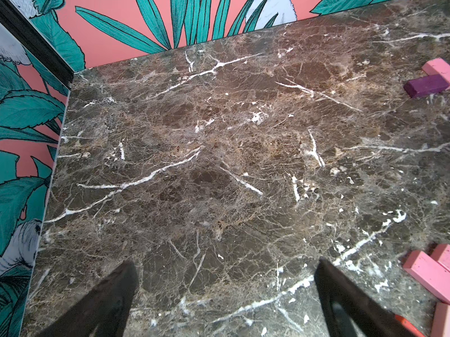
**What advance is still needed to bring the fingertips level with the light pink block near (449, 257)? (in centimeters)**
9.7 centimeters

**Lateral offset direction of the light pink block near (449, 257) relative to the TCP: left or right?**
right

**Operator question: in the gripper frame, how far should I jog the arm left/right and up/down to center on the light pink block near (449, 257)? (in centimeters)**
right by 28.0 centimeters; down by 11.7 centimeters

